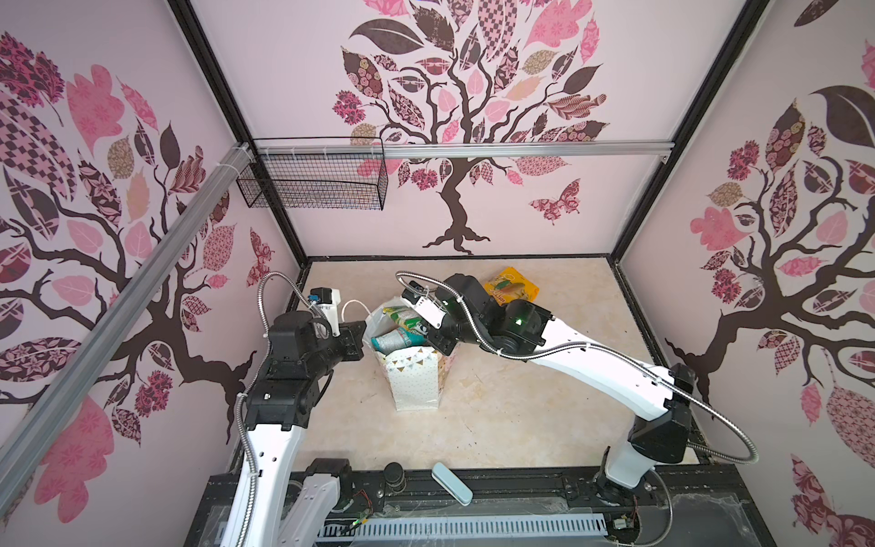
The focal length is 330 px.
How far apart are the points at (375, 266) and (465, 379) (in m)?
0.559
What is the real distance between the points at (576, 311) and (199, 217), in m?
1.054
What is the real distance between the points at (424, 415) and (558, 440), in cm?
34.5
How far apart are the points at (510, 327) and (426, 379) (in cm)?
35.5
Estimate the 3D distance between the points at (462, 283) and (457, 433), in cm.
51.1
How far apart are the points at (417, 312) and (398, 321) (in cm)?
12.6
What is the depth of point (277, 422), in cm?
44.5
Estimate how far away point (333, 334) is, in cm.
60.9
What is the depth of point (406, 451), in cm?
81.6
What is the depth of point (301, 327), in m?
0.500
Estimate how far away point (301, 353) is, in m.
0.505
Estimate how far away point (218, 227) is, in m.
0.814
